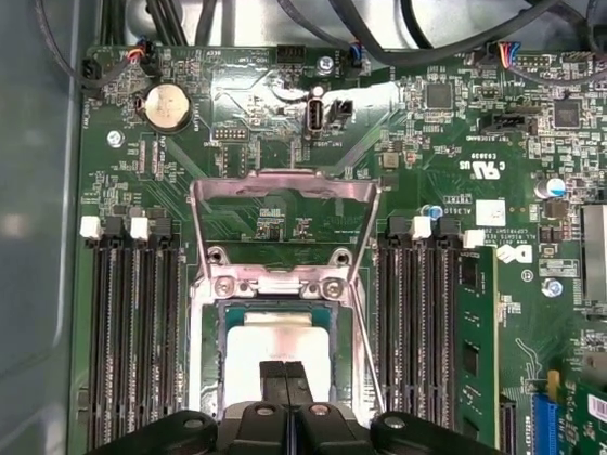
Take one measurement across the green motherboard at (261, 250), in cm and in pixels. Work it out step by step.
True span ≈ 22.3 cm
Edges: (79, 250), (583, 251)
Span in the image = √((583 − 79)² + (251 − 250)²) = 504 px
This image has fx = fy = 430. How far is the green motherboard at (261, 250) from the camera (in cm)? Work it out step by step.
Depth = focal length × true span / span in the image = 430 × 22.3 / 504 = 19.0 cm
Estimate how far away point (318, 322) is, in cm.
18.3
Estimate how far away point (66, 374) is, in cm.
18.5
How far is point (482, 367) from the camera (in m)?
0.16
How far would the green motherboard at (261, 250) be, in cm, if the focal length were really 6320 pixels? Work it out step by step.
Depth = focal length × true span / span in the image = 6320 × 22.3 / 504 = 279.6 cm
